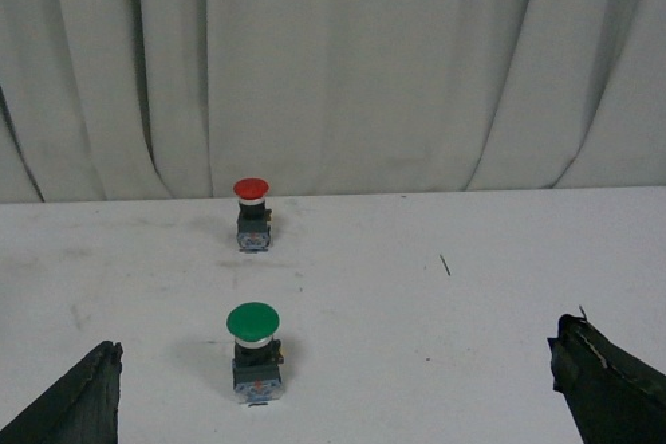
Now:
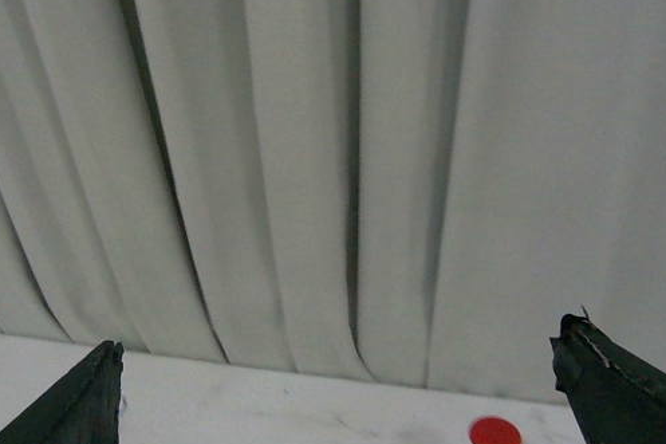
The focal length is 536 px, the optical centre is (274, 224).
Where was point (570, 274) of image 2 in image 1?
[298, 75]
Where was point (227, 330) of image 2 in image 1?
[39, 162]
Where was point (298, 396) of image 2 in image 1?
[107, 212]
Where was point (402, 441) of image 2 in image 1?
[192, 226]
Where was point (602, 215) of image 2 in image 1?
[313, 25]
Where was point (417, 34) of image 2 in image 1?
out of view
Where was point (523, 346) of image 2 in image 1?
[275, 142]
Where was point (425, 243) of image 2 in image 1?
[196, 56]
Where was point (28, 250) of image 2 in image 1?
out of view
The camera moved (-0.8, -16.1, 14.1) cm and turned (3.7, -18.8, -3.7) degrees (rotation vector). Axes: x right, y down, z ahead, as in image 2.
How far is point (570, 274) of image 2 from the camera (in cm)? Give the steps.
Same point in image 1: (298, 75)
Lens distortion: small
With the camera's turn undone = (298, 75) rotated by (-3.7, 18.8, 3.7) degrees = (491, 110)
Shift in y = 110 - 274 = -164 px
Pixels from centre = 110 - 224 = -114 px
Depth = (focal length · move down - pixels from centre · move ahead) / shift = (536 · (-16.1) - (-114) · 14.1) / (-164) = (-8629.6 - (-1607.4)) / (-164) = -7022.2 / (-164) = 42.8 cm
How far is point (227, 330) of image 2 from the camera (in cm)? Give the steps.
Same point in image 1: (39, 162)
Lens distortion: small
With the camera's turn undone = (39, 162) rotated by (-3.7, 18.8, 3.7) degrees = (232, 192)
Shift in y = 192 - 330 = -138 px
Pixels from centre = 192 - 224 = -32 px
Depth = (focal length · move down - pixels from centre · move ahead) / shift = (536 · (-16.1) - (-32) · 14.1) / (-138) = (-8629.6 - (-451.2)) / (-138) = -8178.4 / (-138) = 59.3 cm
